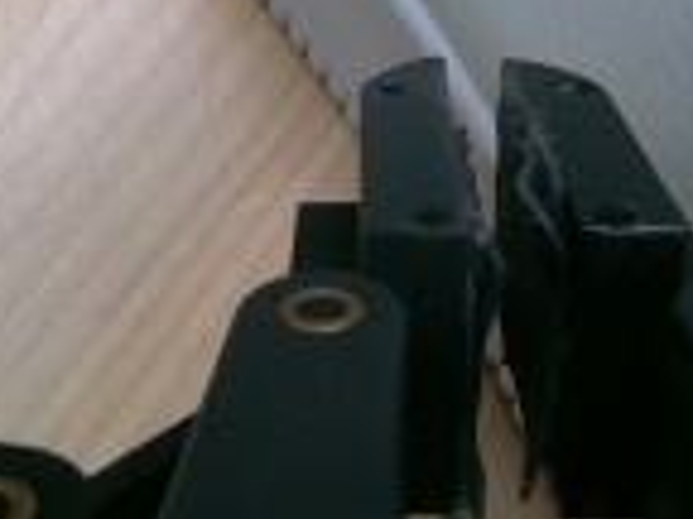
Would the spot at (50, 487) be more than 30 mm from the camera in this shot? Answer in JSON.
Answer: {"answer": true}
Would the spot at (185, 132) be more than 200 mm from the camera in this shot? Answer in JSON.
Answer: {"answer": false}
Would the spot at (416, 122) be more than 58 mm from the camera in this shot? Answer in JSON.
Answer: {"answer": true}
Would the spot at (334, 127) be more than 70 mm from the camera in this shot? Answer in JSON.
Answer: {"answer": true}
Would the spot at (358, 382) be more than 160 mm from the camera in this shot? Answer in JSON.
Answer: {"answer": false}
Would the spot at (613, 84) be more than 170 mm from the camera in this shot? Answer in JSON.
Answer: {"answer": false}
